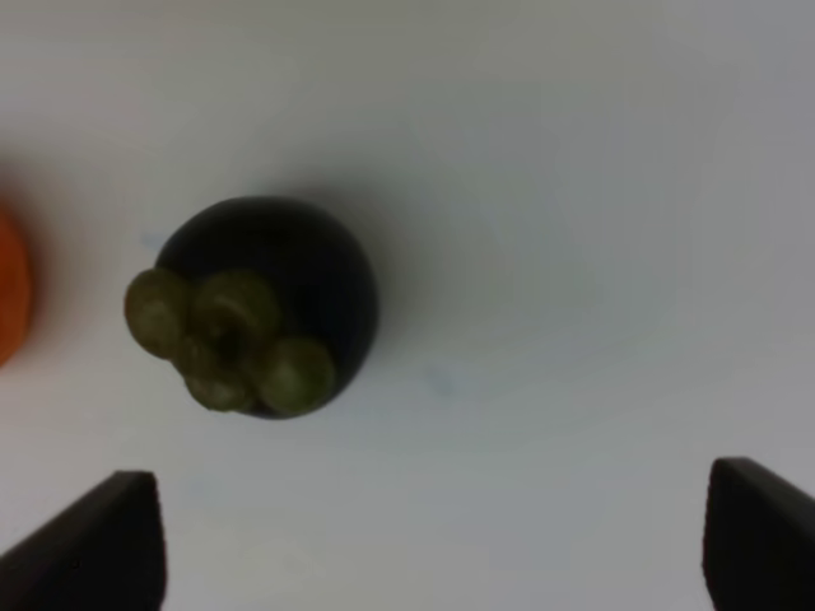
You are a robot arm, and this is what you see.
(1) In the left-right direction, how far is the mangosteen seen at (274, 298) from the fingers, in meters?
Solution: Left 0.035 meters
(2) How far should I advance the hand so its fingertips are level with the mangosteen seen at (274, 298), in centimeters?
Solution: 8.5 centimeters
